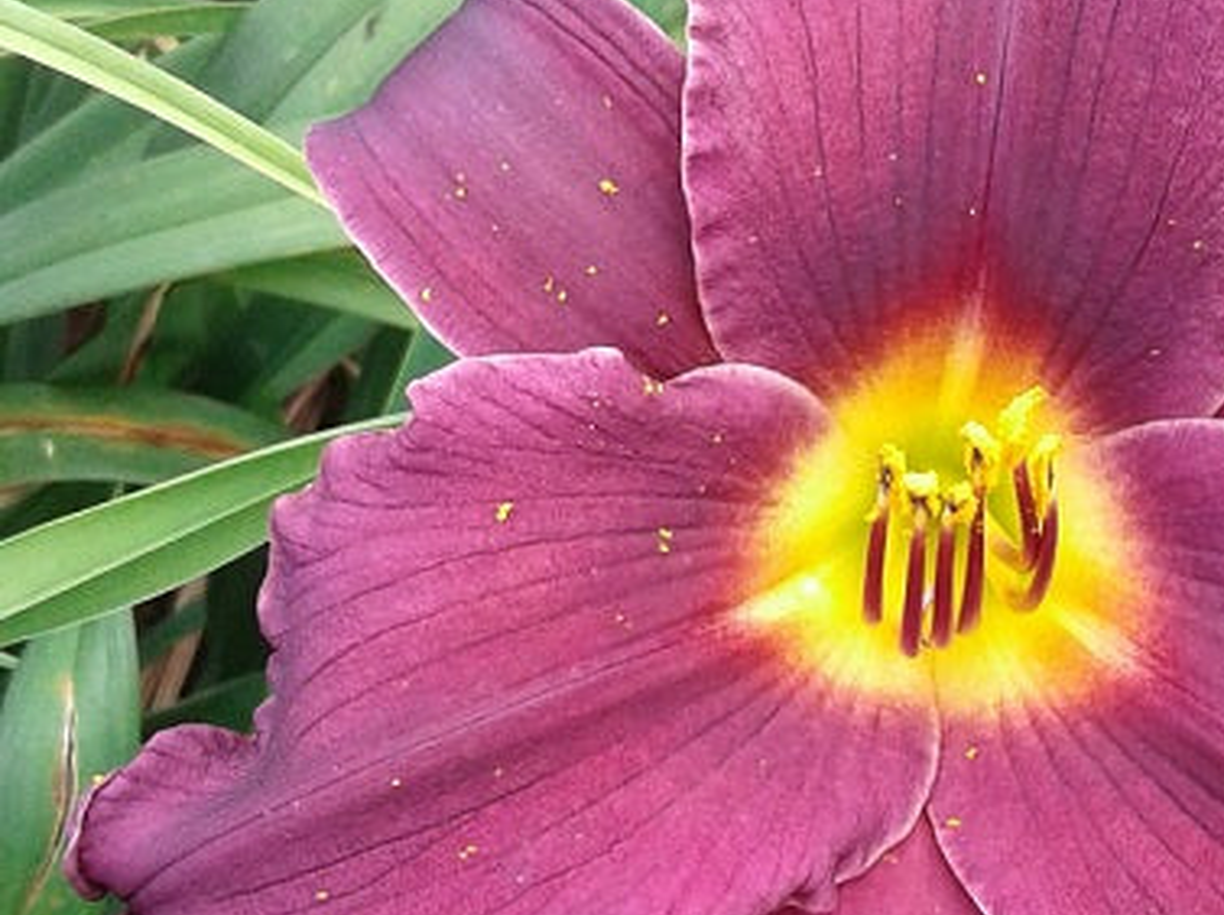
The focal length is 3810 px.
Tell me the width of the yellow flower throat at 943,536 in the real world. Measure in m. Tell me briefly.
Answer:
Close to 0.030 m.
